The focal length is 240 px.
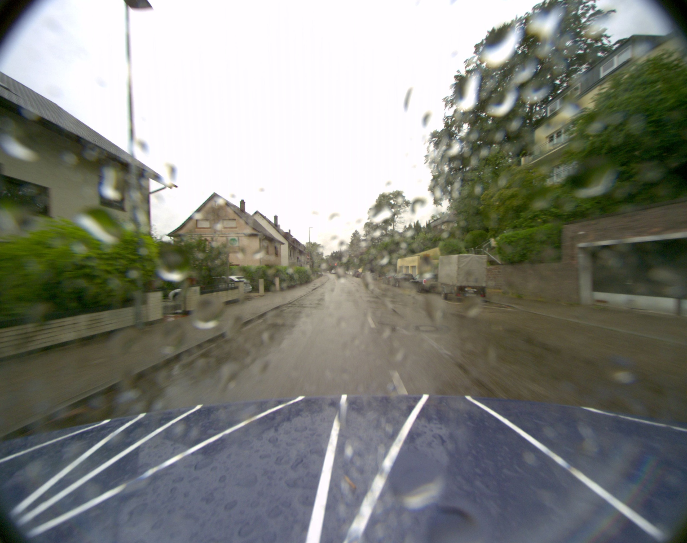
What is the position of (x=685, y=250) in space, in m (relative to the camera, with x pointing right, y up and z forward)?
(9.71, 0.67, 6.88)

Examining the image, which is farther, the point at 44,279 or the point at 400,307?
the point at 400,307

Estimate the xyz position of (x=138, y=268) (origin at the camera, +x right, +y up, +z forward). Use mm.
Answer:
(-5567, 148, 6499)

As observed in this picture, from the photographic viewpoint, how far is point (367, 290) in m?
21.7

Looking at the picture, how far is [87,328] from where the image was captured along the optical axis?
5441 millimetres

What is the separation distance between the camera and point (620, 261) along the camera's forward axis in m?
8.58

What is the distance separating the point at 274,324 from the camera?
26.3 ft

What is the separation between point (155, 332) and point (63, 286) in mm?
2222

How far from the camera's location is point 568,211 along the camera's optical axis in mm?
13215

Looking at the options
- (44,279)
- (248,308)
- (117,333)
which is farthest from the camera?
(248,308)

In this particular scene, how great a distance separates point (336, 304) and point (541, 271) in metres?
9.85

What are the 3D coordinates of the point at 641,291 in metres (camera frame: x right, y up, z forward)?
(9.72, -0.58, 7.92)

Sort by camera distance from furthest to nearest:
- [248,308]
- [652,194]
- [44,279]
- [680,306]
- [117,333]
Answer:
[652,194] > [248,308] > [680,306] > [117,333] > [44,279]

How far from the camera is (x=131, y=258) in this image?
624cm

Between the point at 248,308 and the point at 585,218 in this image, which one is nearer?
the point at 248,308

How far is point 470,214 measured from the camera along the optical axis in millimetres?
25234

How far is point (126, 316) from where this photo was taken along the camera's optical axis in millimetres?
6394

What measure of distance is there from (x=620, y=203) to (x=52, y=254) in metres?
23.2

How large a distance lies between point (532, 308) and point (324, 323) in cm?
934

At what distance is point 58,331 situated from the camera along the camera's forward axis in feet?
16.1

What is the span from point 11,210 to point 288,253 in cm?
3730

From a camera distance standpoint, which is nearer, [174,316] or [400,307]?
[174,316]

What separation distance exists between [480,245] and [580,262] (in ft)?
44.7
